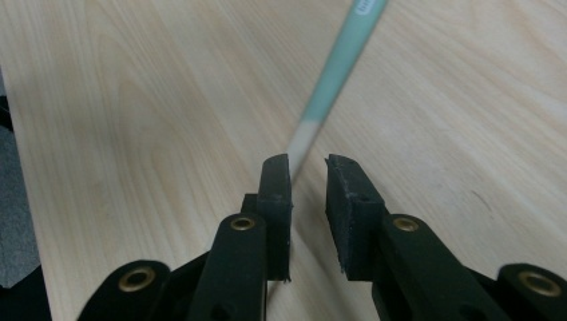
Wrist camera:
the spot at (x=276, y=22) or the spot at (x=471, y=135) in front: spot at (x=471, y=135)
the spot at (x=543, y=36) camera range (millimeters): 130
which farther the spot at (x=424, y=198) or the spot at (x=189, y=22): spot at (x=189, y=22)
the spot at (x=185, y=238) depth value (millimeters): 127
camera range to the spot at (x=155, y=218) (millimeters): 132
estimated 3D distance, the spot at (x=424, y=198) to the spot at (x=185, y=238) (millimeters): 101
